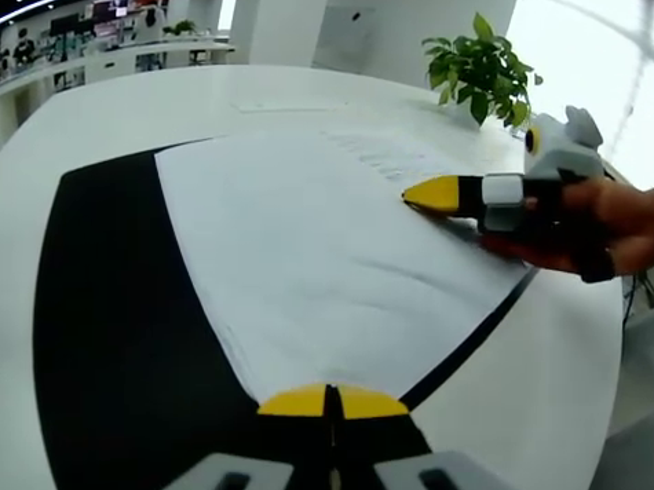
Q1. how far is the surface at [420, 58] from the surface at [208, 296] in real life
(A) 1.466 m
(B) 0.730 m
(C) 2.947 m
A1. C

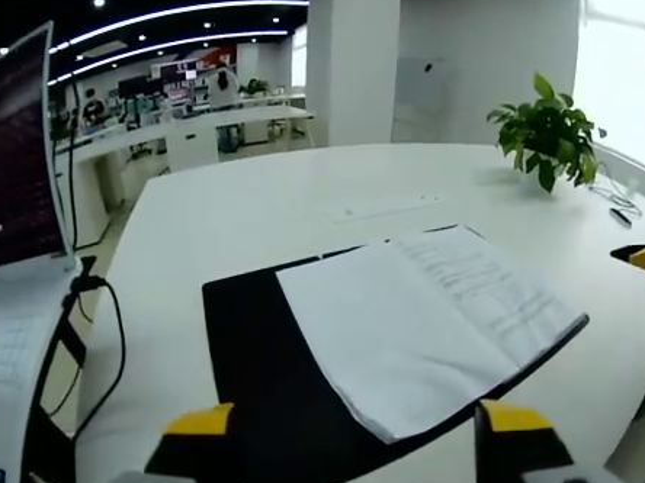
Q2. how far is the surface at [430, 13] from the surface at [144, 205] in real life
(A) 3.593 m
(B) 6.696 m
A2. A

